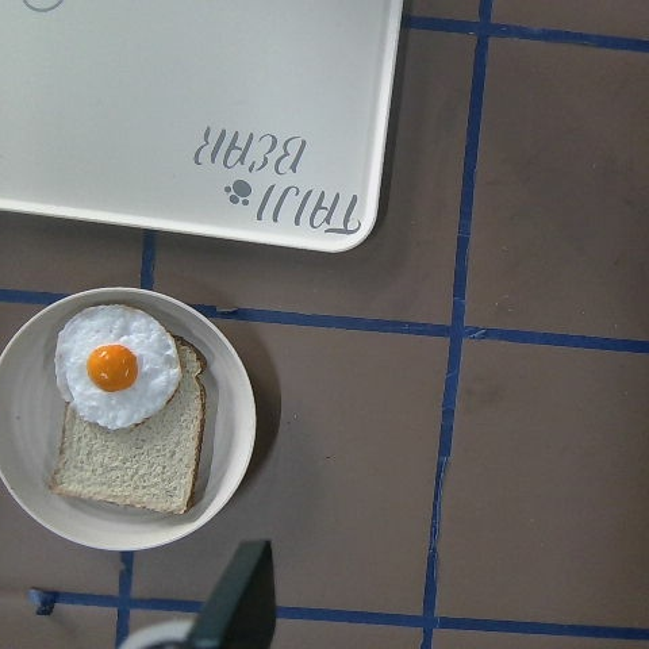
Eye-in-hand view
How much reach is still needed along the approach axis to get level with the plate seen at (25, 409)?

Roughly 12.3 inches

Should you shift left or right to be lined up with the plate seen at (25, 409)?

Left

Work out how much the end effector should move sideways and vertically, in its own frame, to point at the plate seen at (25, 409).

12.1 inches to the left; 1.6 inches down

